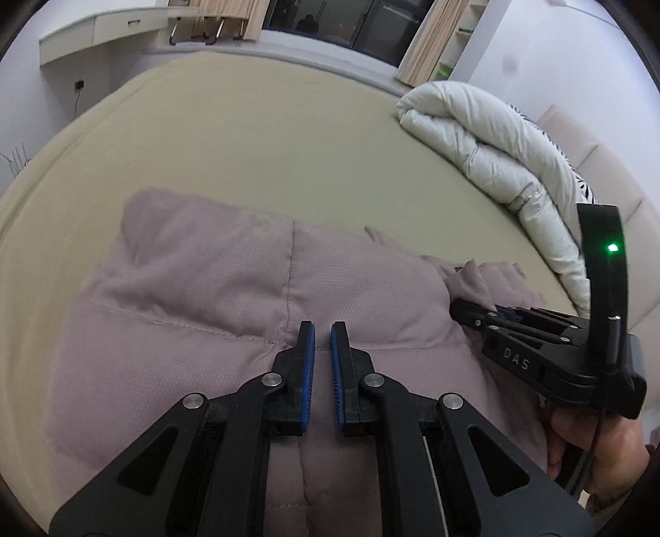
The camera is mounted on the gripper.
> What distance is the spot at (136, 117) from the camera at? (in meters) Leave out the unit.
0.329
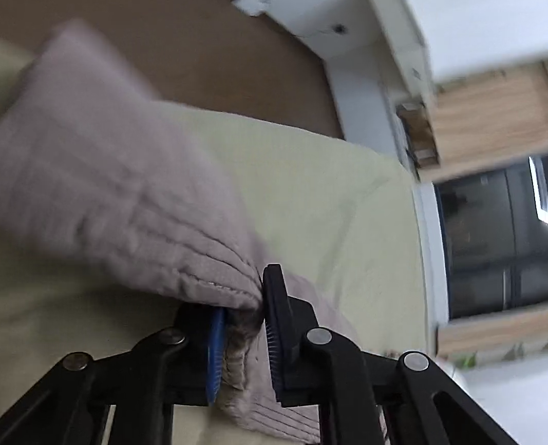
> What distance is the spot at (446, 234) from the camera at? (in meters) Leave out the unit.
3.061
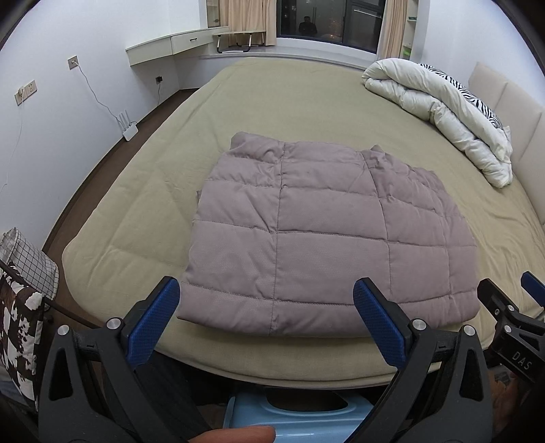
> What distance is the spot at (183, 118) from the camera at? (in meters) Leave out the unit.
0.440
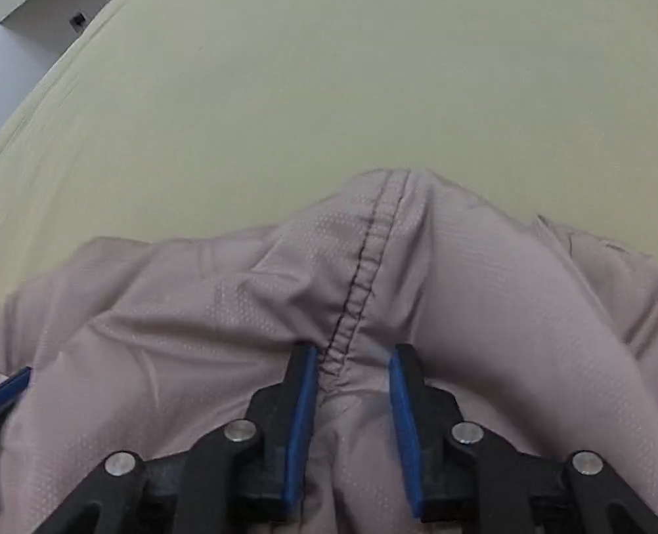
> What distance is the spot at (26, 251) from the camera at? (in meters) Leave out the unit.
0.306
